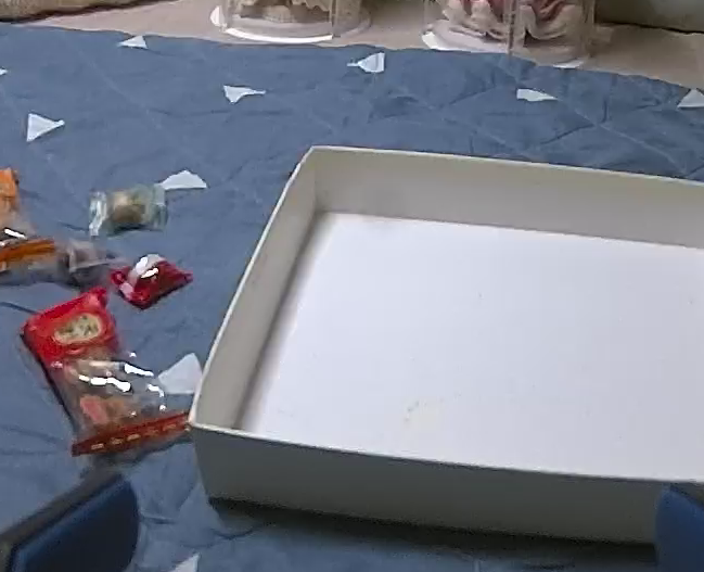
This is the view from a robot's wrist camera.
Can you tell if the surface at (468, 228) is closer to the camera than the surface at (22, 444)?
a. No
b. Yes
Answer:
a
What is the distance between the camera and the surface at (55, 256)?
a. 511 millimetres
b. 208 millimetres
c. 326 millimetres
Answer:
a
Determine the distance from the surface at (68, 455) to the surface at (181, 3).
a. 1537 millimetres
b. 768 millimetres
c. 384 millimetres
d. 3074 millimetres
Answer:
b
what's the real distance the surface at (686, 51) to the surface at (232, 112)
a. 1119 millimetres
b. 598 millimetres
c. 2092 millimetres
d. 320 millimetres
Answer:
b
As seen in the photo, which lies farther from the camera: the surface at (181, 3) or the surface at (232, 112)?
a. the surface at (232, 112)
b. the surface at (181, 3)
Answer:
b
